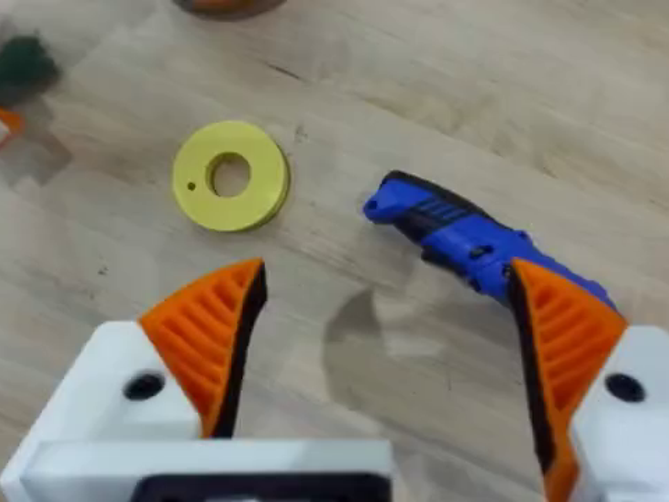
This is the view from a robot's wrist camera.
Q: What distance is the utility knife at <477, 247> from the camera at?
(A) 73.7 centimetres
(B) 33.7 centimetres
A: B
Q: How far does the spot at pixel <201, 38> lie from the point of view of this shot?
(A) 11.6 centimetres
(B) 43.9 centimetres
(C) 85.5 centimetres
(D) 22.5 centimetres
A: B
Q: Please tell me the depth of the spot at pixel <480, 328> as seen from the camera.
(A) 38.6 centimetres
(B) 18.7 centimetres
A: A
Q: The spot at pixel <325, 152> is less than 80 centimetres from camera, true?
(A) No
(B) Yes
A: B
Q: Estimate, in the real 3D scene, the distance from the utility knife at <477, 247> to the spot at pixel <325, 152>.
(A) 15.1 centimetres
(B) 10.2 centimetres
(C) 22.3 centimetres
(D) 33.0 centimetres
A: A
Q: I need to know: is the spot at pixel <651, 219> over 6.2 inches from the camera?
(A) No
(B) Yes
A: B
